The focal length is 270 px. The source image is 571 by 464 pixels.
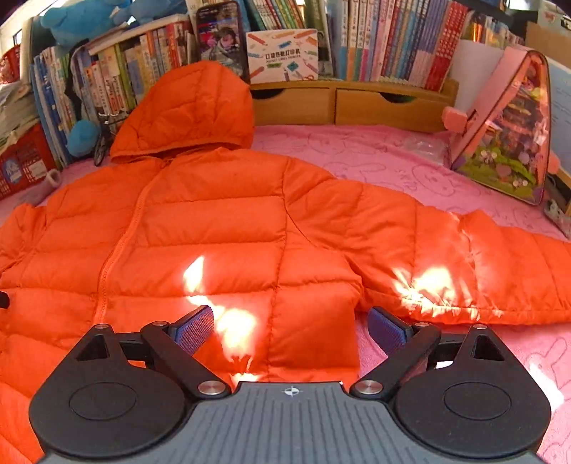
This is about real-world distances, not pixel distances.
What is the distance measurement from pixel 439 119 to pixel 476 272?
1.189 ft

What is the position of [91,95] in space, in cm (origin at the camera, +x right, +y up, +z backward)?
(-40.9, 30.4, -36.0)

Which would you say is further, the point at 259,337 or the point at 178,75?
the point at 178,75

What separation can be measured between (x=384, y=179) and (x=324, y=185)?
4.91 inches

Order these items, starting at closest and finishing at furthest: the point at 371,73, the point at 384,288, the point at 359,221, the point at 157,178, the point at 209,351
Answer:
the point at 209,351 → the point at 384,288 → the point at 359,221 → the point at 157,178 → the point at 371,73

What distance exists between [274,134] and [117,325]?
377 millimetres

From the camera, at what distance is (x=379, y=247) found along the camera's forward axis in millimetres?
205

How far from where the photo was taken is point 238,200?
250 millimetres

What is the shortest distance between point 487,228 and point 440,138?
0.901 feet

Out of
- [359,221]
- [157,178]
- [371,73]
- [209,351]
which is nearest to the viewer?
[209,351]

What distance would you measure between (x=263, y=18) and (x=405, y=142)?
1.117 ft

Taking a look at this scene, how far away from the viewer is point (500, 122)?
254mm

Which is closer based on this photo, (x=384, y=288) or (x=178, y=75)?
(x=384, y=288)

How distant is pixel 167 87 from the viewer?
1.046ft

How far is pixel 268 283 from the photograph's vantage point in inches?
7.50

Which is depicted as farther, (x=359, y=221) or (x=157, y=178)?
(x=157, y=178)

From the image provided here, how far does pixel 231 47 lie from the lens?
349mm

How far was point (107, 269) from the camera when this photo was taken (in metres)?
0.195

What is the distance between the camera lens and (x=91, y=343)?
0.067 m

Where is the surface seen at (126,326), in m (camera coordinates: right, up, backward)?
(-0.123, -0.060, -0.163)

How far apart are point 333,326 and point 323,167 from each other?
247 mm

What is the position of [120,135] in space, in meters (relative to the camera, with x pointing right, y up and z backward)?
(-0.286, 0.184, -0.349)

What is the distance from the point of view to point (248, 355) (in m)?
0.157
